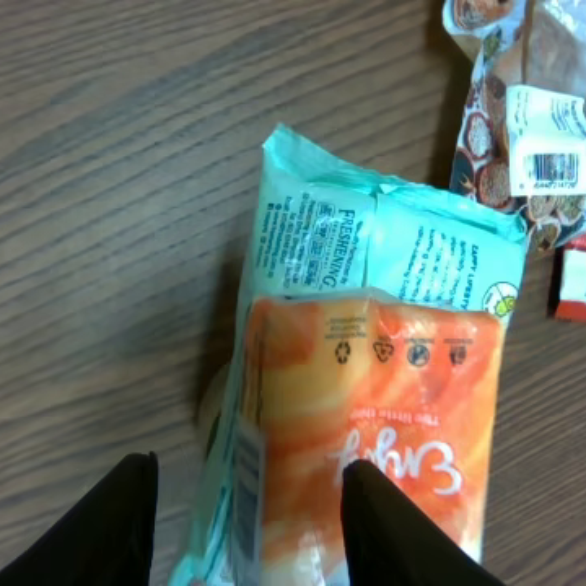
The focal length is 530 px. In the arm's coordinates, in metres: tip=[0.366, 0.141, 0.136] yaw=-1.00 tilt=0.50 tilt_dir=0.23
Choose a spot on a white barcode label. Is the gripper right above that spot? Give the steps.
White barcode label: pixel (554, 139)
Spot straight below the gripper: (240, 460)
Gap right in the picture ≈ 0.149 m
Gap up in the picture ≈ 0.105 m
Picture right, in the arm's axes = (cos(yaw), sin(yaw)) = (cos(-1.00), sin(-1.00)) = (0.540, -0.841)
Picture up, in the arm's axes = (-sin(yaw), cos(yaw)) = (0.841, 0.540)
Move = gap right × picture right + gap up × picture up = 0.149 × (0.540, -0.841) + 0.105 × (0.841, 0.540) = (0.169, -0.069) m
New position = tip + move = (0.366, 0.141) + (0.169, -0.069) = (0.535, 0.072) m
Distance to move = √(0.169² + (-0.069)²) = 0.183 m
Lined up (within 0.02 m)? 0.183 ≥ 0.02, so no
